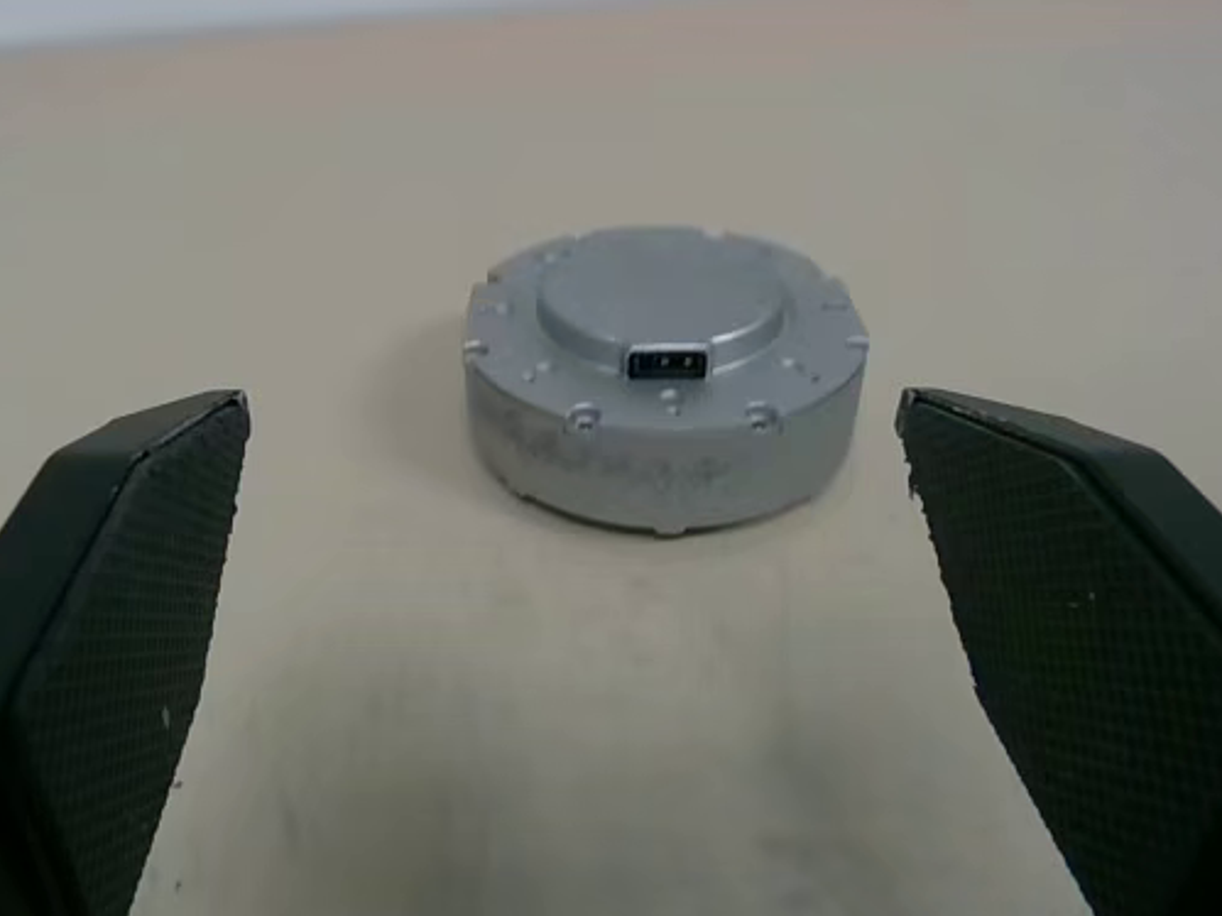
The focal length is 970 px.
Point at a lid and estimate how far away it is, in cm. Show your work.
Position in the image: (662, 295)
Opposite edges: (537, 296), (786, 302)
Size in the image = sqrt((786 - 537)**2 + (302 - 296)**2) = 249 px
Physical size ~ 5.0 cm
Depth = focal length * physical size / size in the image = 970 * 5.0 / 249 = 19.5 cm
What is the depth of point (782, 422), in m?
0.175
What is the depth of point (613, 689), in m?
0.161
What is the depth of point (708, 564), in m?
0.185
